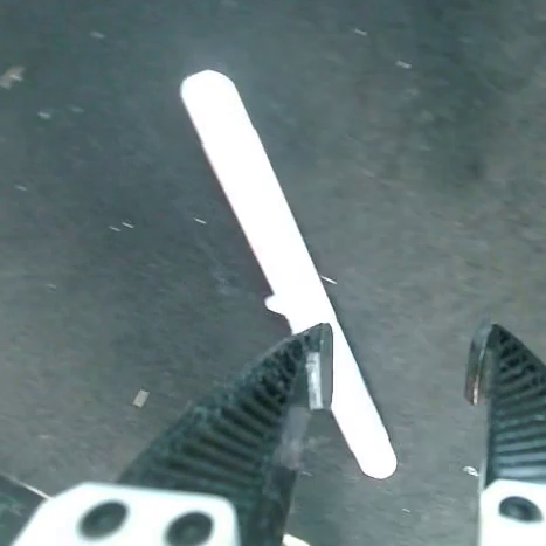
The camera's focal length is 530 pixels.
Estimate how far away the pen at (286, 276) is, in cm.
17.3
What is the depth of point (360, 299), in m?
0.176
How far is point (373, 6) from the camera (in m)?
0.138
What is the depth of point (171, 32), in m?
0.142
